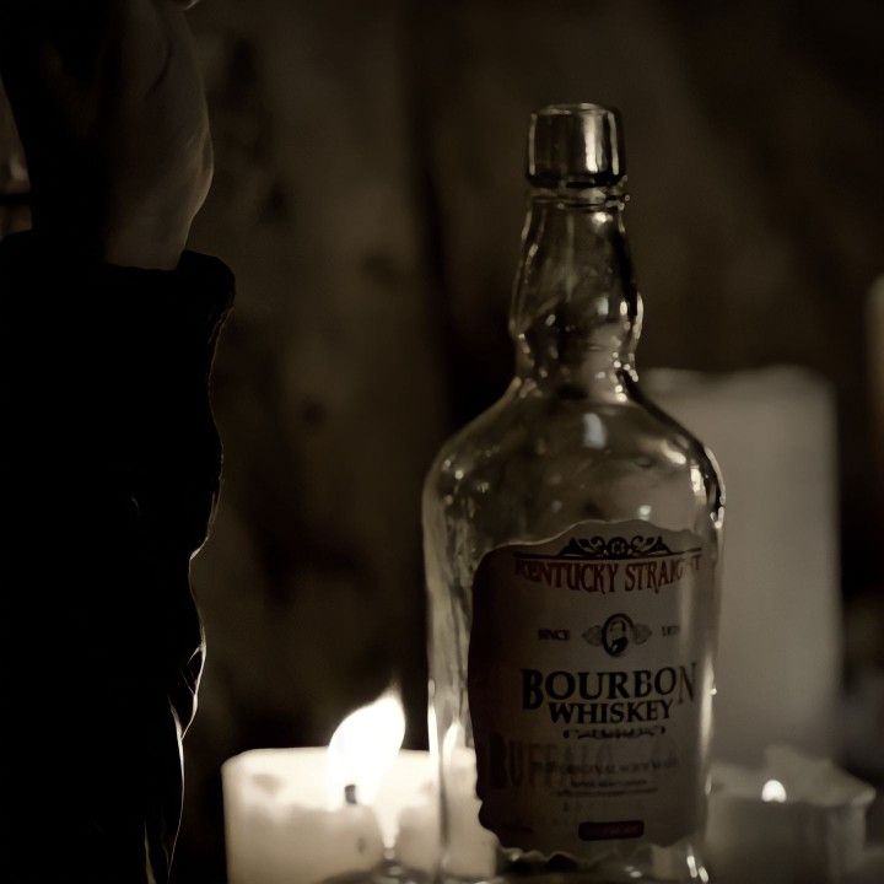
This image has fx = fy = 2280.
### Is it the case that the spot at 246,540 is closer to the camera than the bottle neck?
nope

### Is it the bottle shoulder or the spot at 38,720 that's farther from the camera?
the bottle shoulder

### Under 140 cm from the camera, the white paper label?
yep

